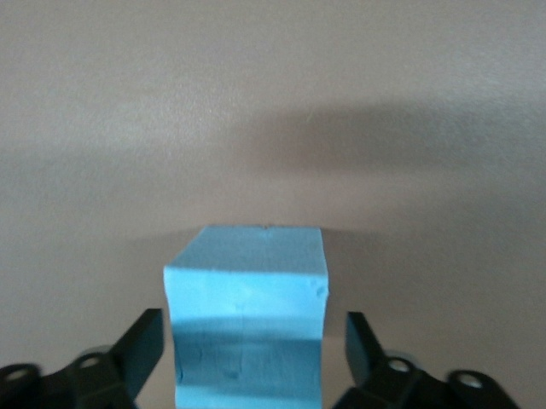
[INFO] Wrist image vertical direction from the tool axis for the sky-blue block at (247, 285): Up
